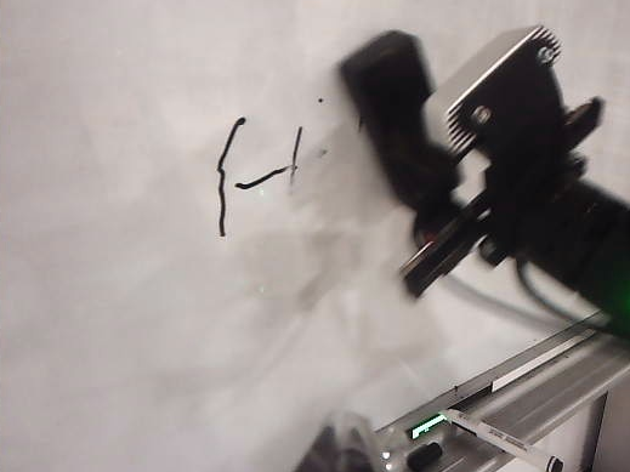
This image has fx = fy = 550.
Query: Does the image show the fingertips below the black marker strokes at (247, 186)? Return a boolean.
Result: True
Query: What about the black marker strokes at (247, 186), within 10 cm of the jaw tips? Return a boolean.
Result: False
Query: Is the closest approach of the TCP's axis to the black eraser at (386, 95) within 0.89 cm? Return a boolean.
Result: False
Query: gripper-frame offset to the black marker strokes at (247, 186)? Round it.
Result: 8 cm left, 6 cm down and 24 cm forward
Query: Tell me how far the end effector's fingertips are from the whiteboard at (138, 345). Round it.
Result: Around 27 cm
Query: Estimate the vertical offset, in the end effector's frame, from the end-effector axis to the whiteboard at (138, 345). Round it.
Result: 14 cm down
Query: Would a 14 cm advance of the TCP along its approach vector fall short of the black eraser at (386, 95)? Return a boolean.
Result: True
